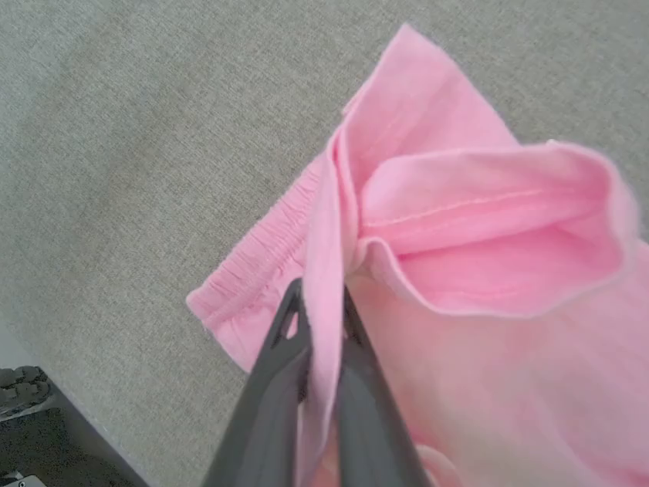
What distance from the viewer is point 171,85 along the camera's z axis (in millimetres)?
181

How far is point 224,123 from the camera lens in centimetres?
17.6

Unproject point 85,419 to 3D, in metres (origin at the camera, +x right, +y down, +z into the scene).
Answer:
(-0.120, 0.088, 0.186)

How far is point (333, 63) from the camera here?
6.91 inches

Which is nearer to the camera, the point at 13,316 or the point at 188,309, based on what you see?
the point at 188,309

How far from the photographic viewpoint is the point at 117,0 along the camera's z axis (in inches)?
7.55

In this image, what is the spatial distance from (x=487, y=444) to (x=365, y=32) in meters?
0.19

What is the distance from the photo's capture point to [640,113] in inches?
6.58

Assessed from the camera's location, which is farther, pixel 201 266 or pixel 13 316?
pixel 13 316

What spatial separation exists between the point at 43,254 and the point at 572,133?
10.22 inches

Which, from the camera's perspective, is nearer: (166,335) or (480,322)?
(480,322)

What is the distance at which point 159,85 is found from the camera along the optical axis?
182 mm

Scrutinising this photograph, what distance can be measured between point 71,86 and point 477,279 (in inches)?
8.44

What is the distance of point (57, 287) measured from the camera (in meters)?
0.19

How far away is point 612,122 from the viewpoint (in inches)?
6.53

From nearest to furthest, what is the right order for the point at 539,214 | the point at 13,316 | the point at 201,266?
the point at 539,214 → the point at 201,266 → the point at 13,316

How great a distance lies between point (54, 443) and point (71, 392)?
0.091 ft

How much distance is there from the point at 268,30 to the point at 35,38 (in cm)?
13.1

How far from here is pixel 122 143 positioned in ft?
0.60

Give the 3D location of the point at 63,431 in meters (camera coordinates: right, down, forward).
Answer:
(-0.133, 0.096, 0.188)

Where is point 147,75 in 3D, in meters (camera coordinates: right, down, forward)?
(-0.087, -0.083, 0.183)

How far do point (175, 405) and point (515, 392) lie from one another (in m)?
0.15

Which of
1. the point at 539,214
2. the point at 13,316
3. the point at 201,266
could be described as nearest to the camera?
the point at 539,214
